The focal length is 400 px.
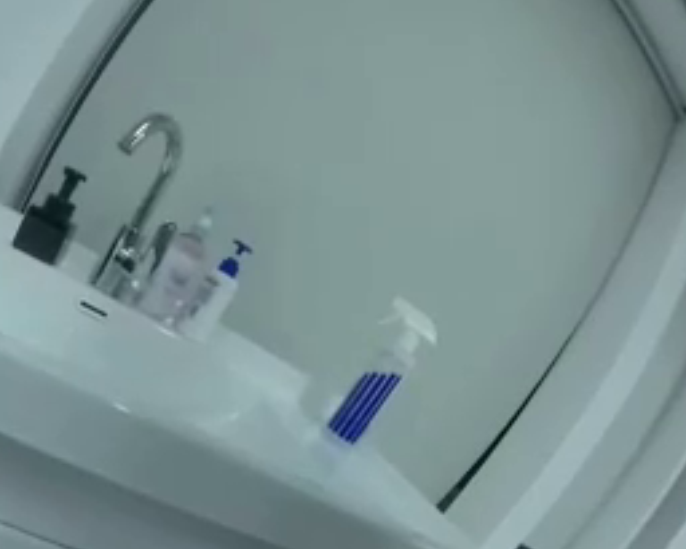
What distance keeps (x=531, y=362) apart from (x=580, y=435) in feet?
0.942

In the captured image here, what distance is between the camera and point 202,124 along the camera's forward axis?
0.846 metres

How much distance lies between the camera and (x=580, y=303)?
57.21 inches

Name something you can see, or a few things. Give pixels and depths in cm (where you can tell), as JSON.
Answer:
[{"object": "chrome faucet", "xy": [146, 194]}, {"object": "spray bottle", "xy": [379, 378], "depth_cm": 63.5}, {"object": "black dispenser", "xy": [49, 223], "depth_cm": 49.1}, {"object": "small bottle", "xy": [213, 279], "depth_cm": 61.7}]

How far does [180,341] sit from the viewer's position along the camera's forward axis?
0.579m

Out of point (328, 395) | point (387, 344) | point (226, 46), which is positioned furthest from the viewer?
point (226, 46)

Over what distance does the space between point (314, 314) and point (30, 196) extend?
68.7cm

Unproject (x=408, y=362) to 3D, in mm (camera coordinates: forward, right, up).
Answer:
(649, 106, -134)

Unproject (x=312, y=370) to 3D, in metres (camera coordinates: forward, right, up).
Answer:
(1.016, -0.072, -0.239)

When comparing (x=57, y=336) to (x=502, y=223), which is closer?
(x=57, y=336)

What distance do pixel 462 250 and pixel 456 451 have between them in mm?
653

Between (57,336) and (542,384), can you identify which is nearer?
(57,336)

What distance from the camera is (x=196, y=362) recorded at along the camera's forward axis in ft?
1.869

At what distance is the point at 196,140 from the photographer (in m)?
0.843

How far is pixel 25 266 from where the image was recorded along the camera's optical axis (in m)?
0.462

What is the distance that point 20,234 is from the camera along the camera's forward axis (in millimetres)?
470

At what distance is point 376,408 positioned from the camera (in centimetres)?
62.4

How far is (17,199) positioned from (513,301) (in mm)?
1327
